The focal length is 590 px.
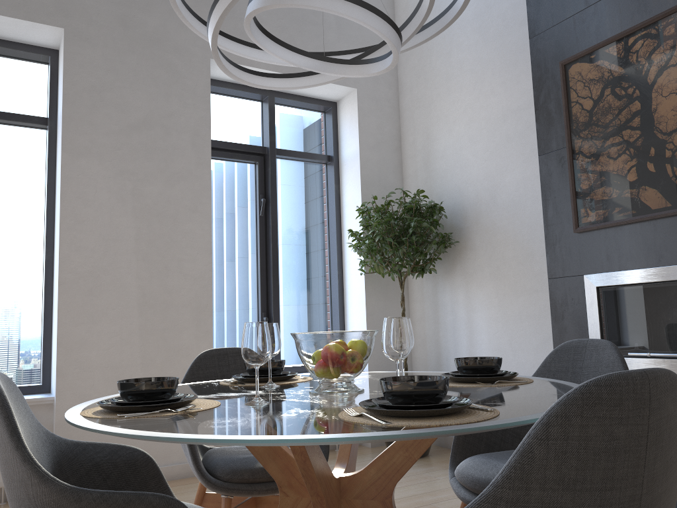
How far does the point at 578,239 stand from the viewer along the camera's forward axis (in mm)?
3245

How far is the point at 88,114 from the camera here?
154 inches

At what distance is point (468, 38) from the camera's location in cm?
453

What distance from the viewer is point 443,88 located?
4756 mm

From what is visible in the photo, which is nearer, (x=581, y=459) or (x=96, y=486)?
(x=581, y=459)

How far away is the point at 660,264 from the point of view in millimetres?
2840

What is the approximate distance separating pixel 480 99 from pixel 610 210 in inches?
65.5

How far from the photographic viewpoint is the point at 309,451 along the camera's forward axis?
1493 millimetres

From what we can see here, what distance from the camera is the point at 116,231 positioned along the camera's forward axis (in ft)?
12.8

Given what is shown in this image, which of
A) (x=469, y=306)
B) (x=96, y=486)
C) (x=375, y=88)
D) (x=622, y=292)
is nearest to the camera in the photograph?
(x=96, y=486)

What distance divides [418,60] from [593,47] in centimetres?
209

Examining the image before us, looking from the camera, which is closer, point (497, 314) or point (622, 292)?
point (622, 292)

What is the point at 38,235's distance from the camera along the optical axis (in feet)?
13.4

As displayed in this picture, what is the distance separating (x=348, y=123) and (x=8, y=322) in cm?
307

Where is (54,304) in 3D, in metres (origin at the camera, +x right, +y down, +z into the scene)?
(-1.87, 0.33, 3.86)

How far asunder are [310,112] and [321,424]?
4445mm

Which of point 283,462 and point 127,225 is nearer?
point 283,462

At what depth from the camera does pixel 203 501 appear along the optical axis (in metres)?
2.43

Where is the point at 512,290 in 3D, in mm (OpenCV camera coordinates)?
(1206, 254, 4059)

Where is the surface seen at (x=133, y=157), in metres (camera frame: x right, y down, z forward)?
(-1.41, -0.67, 4.03)

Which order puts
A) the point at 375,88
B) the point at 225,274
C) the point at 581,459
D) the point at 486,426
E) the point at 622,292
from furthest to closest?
the point at 375,88, the point at 225,274, the point at 622,292, the point at 486,426, the point at 581,459

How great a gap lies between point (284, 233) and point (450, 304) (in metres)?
1.53

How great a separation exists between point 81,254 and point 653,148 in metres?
3.37
